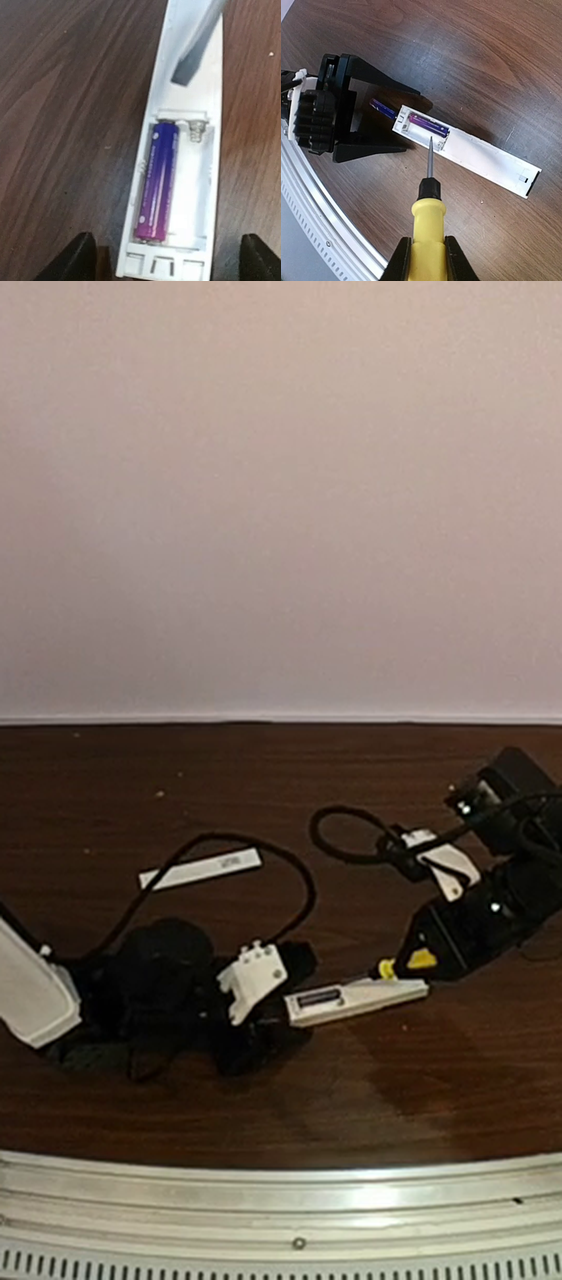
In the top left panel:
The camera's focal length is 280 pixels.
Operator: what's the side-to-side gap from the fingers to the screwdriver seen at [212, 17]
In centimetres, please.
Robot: Right by 1.1 centimetres
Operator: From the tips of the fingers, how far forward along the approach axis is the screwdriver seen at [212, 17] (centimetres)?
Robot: 1.2 centimetres
